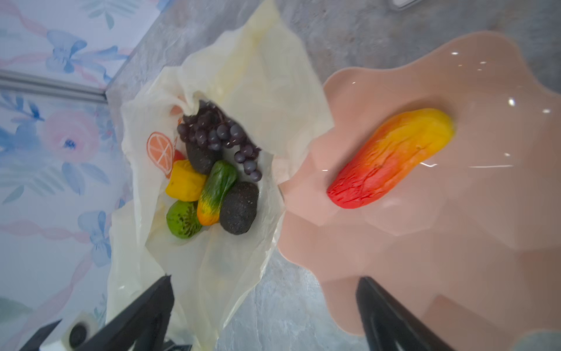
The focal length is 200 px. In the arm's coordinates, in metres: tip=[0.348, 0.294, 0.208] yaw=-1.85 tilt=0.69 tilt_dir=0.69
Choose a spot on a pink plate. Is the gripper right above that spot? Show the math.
Pink plate: pixel (455, 243)
Spot straight below the gripper: (344, 206)
Gap right in the picture ~ 0.103 m
Gap up in the picture ~ -0.021 m
Picture right, in the arm's axes = (cos(yaw), sin(yaw)) = (cos(-1.85), sin(-1.85)) = (-0.276, -0.961)
Picture up, in the arm's axes = (-sin(yaw), cos(yaw)) = (0.961, -0.276)
Move = gap right * picture right + gap up * picture up = 0.103 * (-0.276, -0.961) + (-0.021) * (0.961, -0.276) = (-0.049, -0.093) m
Goal = tip + move = (0.348, 0.294) + (-0.049, -0.093) = (0.299, 0.201) m
Distance to move = sqrt((-0.049)**2 + (-0.093)**2) = 0.105 m
Lined up (within 0.02 m)? 0.105 >= 0.02, so no
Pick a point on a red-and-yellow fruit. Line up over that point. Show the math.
Red-and-yellow fruit: pixel (391, 158)
Spot straight below the gripper: (344, 206)
Gap right in the picture ~ 0.047 m
Gap up in the picture ~ 0.056 m
Picture right, in the arm's axes = (cos(yaw), sin(yaw)) = (cos(-1.85), sin(-1.85)) = (-0.276, -0.961)
Picture up, in the arm's axes = (-sin(yaw), cos(yaw)) = (0.961, -0.276)
Move = gap right * picture right + gap up * picture up = 0.047 * (-0.276, -0.961) + 0.056 * (0.961, -0.276) = (0.041, -0.061) m
Goal = tip + move = (0.348, 0.294) + (0.041, -0.061) = (0.389, 0.233) m
Distance to move = sqrt(0.041**2 + (-0.061)**2) = 0.073 m
Lined up before the move (within 0.02 m)? 0.073 >= 0.02, so no
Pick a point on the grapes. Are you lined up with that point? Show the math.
Grapes: pixel (221, 133)
Spot straight below the gripper: (344, 206)
Gap right in the picture ~ -0.150 m
Gap up in the picture ~ 0.087 m
Picture right, in the arm's axes = (cos(yaw), sin(yaw)) = (cos(-1.85), sin(-1.85)) = (-0.276, -0.961)
Picture up, in the arm's axes = (-sin(yaw), cos(yaw)) = (0.961, -0.276)
Move = gap right * picture right + gap up * picture up = -0.150 * (-0.276, -0.961) + 0.087 * (0.961, -0.276) = (0.125, 0.120) m
Goal = tip + move = (0.348, 0.294) + (0.125, 0.120) = (0.473, 0.414) m
Distance to move = sqrt(0.125**2 + 0.120**2) = 0.173 m
Lined up (within 0.02 m)? 0.173 >= 0.02, so no
